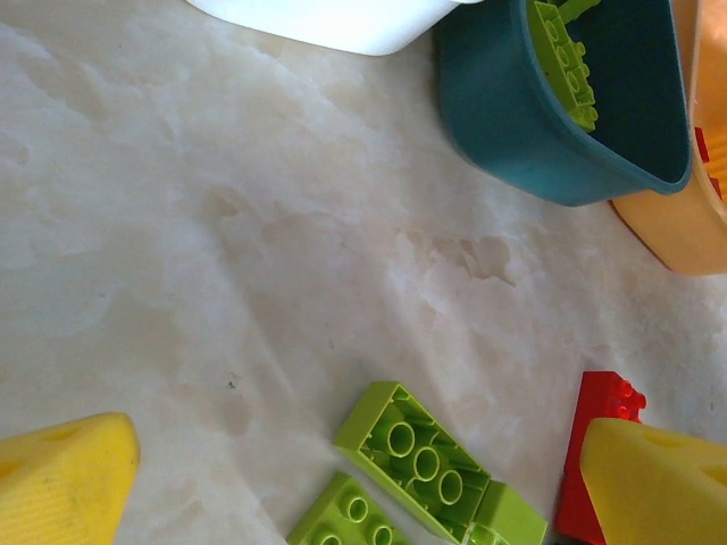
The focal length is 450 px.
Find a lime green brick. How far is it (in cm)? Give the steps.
Position in the image: (390, 436)
Opposite edges: (357, 405), (476, 512)
Span in pixels = sqrt((476 - 357)**2 + (512 - 405)**2) = 160 px
Actual span ~ 6.6 cm
Depth = focal length * actual span / span in pixels = 450 * 6.6 / 160 = 18.6 cm
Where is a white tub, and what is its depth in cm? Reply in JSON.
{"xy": [369, 27], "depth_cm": 19.4}
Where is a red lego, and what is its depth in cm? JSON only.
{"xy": [607, 396], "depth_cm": 25.7}
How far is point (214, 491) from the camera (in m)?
0.153
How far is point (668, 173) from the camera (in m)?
0.262
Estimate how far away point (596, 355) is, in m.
0.288
